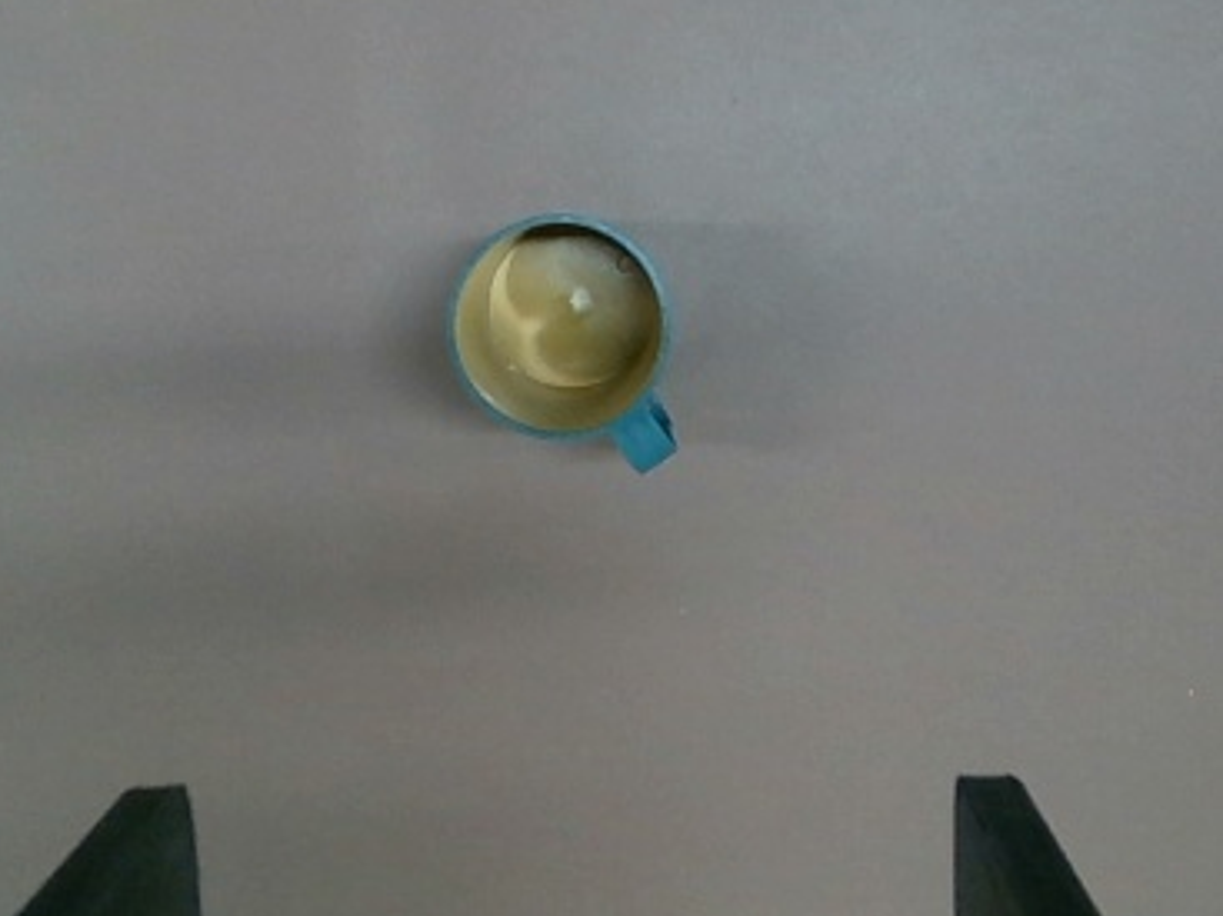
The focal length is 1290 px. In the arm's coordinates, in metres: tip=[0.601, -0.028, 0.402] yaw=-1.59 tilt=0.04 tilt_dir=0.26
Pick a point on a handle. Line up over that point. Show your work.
Handle: pixel (641, 431)
Where the gripper would land: (636, 407)
Error right in the picture ~ 0.002 m
Error up in the picture ~ -0.009 m
Picture right, in the arm's axes = (cos(yaw), sin(yaw)) = (cos(-1.59), sin(-1.59)) = (-0.019, -1.000)
Picture up, in the arm's axes = (-sin(yaw), cos(yaw)) = (1.000, -0.019)
Move = error right * picture right + error up * picture up = 0.002 * (-0.019, -1.000) + (-0.009) * (1.000, -0.019) = (-0.009, -0.002) m
Goal = tip + move = (0.601, -0.028) + (-0.009, -0.002) = (0.592, -0.030) m
Distance to move = sqrt((-0.009)**2 + (-0.002)**2) = 0.009 m
Lined up before the move (within 0.02 m)? 0.009 < 0.02, so yes
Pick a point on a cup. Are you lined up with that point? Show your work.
Cup: pixel (561, 304)
Where the gripper would land: (636, 407)
Error right in the picture ~ -0.033 m
Error up in the picture ~ 0.041 m
Picture right, in the arm's axes = (cos(yaw), sin(yaw)) = (cos(-1.59), sin(-1.59)) = (-0.019, -1.000)
Picture up, in the arm's axes = (-sin(yaw), cos(yaw)) = (1.000, -0.019)
Move = error right * picture right + error up * picture up = -0.033 * (-0.019, -1.000) + 0.041 * (1.000, -0.019) = (0.042, 0.032) m
Goal = tip + move = (0.601, -0.028) + (0.042, 0.032) = (0.643, 0.004) m
Distance to move = sqrt(0.042**2 + 0.032**2) = 0.053 m
Lined up (within 0.02 m)? 0.053 >= 0.02, so no
